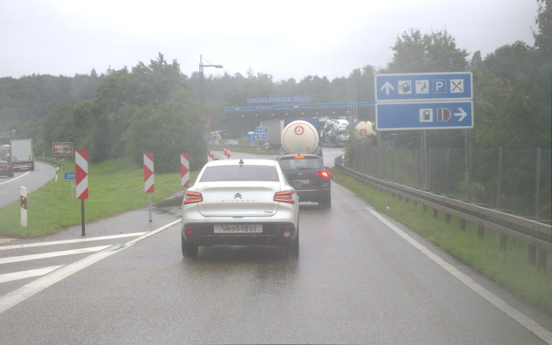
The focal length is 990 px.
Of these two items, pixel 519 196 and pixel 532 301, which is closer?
pixel 532 301

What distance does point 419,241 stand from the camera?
1835cm

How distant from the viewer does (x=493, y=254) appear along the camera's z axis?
1440 centimetres

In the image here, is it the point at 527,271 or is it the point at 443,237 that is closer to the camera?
the point at 527,271

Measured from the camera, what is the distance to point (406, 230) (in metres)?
20.6

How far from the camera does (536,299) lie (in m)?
10.2

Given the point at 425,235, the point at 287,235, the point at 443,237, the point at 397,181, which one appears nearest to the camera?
the point at 287,235

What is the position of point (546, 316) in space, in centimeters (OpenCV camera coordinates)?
(272, 146, 984)

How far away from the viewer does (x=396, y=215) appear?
26676 millimetres

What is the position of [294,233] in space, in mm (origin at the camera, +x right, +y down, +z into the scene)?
(289, 894, 13825)

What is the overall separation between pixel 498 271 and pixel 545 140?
26.0 feet

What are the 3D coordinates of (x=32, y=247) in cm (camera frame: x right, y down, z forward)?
(-420, 136, 1714)

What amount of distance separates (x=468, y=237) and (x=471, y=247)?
1.62 meters

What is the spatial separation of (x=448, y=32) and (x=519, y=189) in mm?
47230

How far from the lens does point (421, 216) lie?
24.2 metres

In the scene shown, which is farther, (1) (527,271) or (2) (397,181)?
(2) (397,181)

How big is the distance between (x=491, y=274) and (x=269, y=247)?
3.05m

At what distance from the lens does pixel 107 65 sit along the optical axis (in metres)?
20.1

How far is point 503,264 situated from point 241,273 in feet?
11.7

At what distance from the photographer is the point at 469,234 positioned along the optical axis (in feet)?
59.9

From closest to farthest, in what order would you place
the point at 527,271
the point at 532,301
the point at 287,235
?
1. the point at 532,301
2. the point at 527,271
3. the point at 287,235

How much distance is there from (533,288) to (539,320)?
49.2 inches

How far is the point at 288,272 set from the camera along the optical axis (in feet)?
44.7
